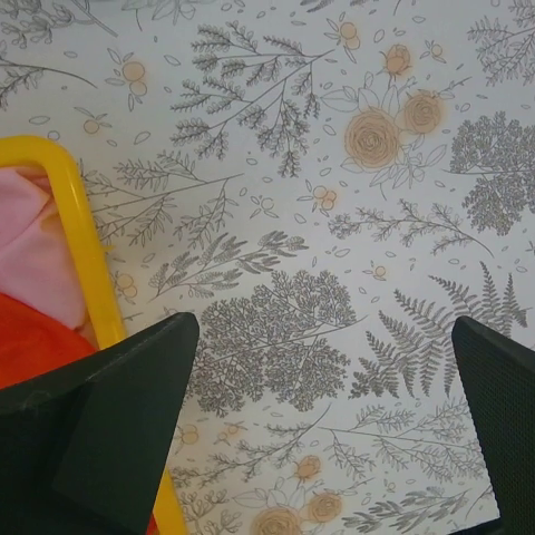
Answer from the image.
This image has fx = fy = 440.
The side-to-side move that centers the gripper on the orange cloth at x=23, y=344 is 6.1 inches left.
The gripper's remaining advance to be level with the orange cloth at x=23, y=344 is 1.3 inches.
